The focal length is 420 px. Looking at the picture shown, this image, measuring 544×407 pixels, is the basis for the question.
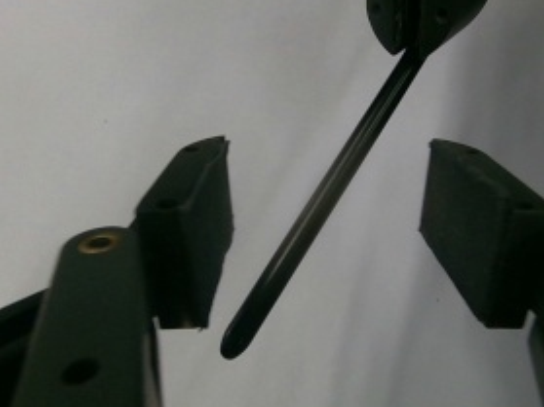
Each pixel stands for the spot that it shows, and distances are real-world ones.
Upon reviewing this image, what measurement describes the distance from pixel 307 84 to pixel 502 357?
0.157m

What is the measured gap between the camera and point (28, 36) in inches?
11.95

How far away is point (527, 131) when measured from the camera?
0.597 feet

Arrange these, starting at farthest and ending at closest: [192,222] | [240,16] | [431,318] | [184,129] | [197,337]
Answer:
[240,16] → [184,129] → [197,337] → [431,318] → [192,222]

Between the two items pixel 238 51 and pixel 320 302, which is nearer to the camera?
pixel 320 302

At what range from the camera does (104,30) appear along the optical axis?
28.5 centimetres

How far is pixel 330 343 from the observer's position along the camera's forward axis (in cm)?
17.0

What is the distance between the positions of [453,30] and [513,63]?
12.4cm

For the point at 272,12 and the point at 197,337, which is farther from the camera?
the point at 272,12

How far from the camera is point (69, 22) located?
29.8 centimetres

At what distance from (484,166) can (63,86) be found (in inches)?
10.35

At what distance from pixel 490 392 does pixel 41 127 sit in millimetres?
273

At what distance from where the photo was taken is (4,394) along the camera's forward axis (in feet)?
0.235

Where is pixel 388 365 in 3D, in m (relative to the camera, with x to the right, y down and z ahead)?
(0.046, 0.063, 0.161)

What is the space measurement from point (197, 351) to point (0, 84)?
8.99 inches

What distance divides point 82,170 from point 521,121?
0.743ft

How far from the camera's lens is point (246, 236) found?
200 millimetres

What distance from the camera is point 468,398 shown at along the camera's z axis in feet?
0.488

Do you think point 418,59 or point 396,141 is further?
point 396,141

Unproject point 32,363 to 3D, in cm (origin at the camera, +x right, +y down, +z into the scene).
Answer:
(-3.0, 2.0, 5.6)

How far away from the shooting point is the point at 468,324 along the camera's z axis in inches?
6.23

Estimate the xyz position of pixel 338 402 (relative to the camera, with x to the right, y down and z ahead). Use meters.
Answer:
(0.026, 0.077, 0.161)

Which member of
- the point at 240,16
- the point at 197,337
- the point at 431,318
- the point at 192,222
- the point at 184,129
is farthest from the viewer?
the point at 240,16
